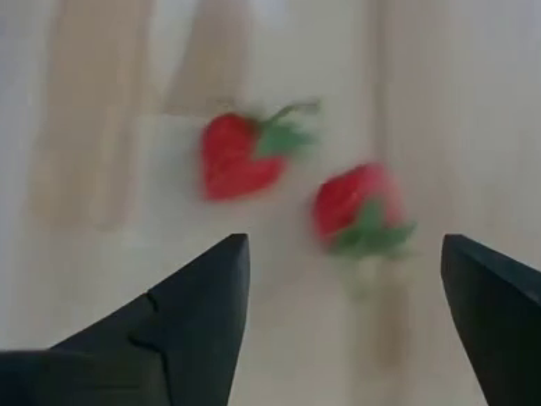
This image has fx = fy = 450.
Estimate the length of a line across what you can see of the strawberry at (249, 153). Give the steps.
True size ≈ 4.2 cm
Opposite edges: (200, 160), (302, 146)
Apparent size = sqrt((302 - 200)^2 + (160 - 146)^2) = 103 px
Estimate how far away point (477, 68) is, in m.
0.193
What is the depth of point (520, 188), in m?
0.182
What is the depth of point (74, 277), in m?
0.175
